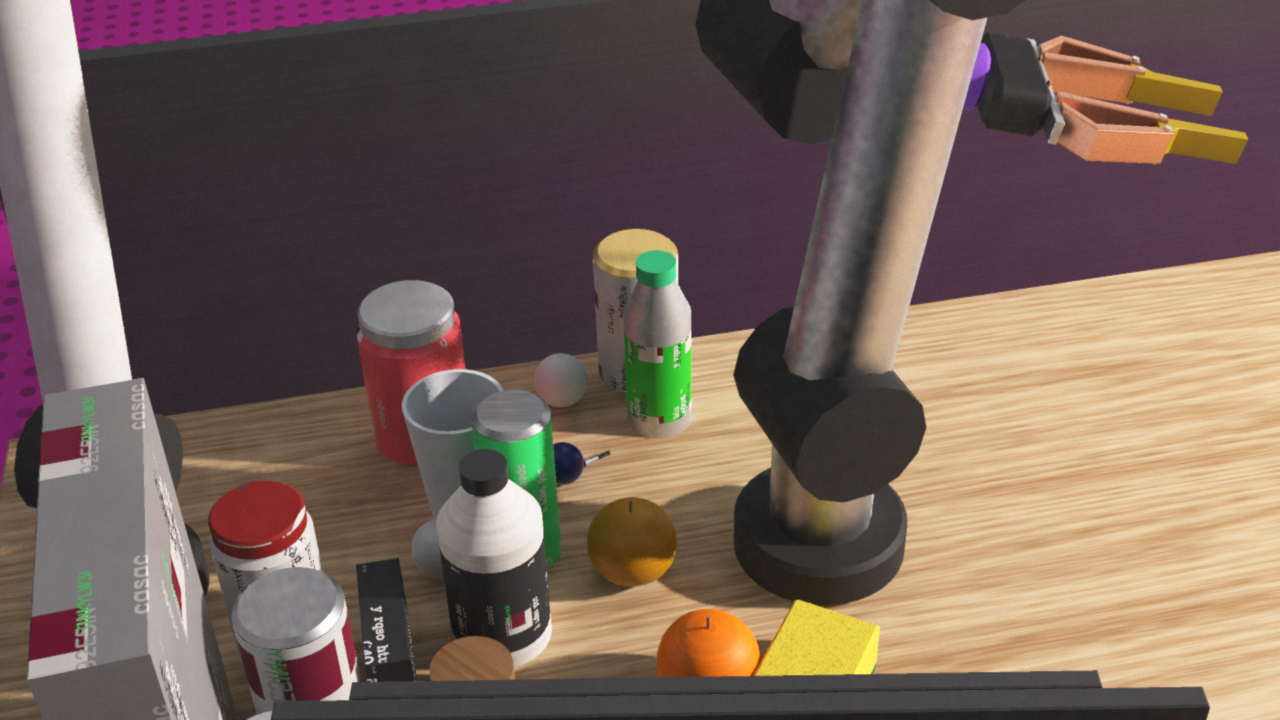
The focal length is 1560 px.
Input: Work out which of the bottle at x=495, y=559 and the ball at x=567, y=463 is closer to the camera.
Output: the bottle
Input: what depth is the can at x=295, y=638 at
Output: 90.1 cm
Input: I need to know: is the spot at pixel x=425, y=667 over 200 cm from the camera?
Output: nope
